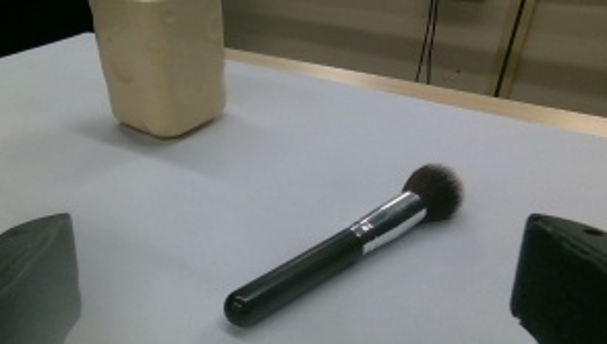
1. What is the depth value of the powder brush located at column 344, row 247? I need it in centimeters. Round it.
Around 23 cm.
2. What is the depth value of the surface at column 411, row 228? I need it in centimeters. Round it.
Around 27 cm.
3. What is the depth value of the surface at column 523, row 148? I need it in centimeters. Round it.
Around 36 cm.
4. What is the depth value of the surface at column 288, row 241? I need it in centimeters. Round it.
Around 26 cm.
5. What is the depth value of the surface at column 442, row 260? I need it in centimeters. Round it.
Around 25 cm.
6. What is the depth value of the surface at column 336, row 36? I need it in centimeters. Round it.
Around 160 cm.
